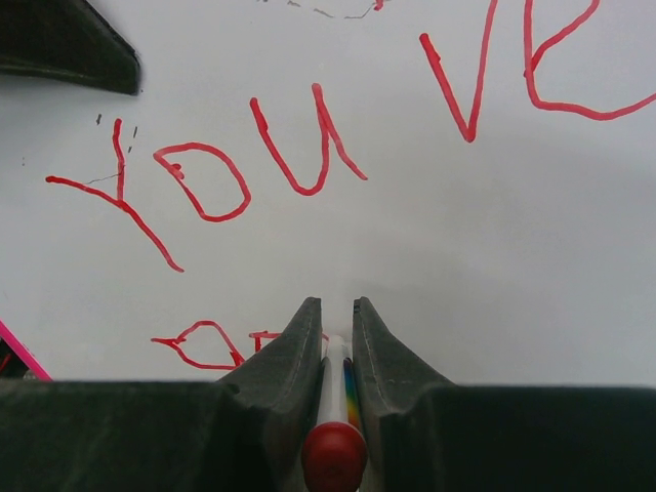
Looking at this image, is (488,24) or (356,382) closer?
(356,382)

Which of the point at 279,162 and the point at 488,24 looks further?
the point at 279,162

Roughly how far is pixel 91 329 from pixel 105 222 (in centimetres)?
6.0

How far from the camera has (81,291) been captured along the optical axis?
205mm

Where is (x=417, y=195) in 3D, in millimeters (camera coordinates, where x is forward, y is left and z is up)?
(166, -34, 19)

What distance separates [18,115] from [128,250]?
64 millimetres

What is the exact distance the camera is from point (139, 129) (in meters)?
0.167

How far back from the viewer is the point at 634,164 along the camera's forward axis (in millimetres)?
152

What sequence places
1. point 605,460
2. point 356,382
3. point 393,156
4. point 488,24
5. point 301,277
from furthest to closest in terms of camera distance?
point 301,277 > point 393,156 > point 488,24 > point 356,382 > point 605,460

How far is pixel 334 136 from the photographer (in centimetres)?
16.0

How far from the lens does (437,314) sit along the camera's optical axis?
189mm

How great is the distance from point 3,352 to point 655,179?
1.620 feet

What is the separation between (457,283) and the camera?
0.594 ft

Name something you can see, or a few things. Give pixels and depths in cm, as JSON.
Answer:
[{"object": "whiteboard", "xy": [522, 255], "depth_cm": 17.2}]

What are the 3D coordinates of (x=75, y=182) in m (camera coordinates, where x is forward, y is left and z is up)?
(0.180, 0.100, 0.025)

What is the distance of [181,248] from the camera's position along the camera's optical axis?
7.42 inches

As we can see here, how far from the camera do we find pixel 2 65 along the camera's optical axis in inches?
5.72
